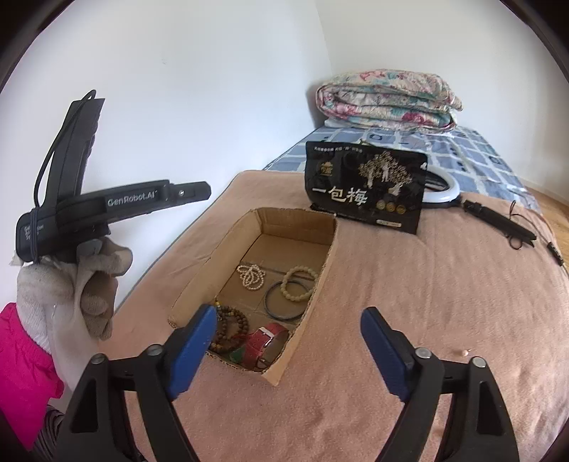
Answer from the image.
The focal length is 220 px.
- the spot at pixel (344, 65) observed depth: 106 centimeters
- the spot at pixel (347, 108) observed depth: 89 centimeters
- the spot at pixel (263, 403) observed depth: 21 centimeters
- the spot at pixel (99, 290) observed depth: 12 centimeters
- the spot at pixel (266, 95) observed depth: 68 centimeters
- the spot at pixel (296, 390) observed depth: 22 centimeters
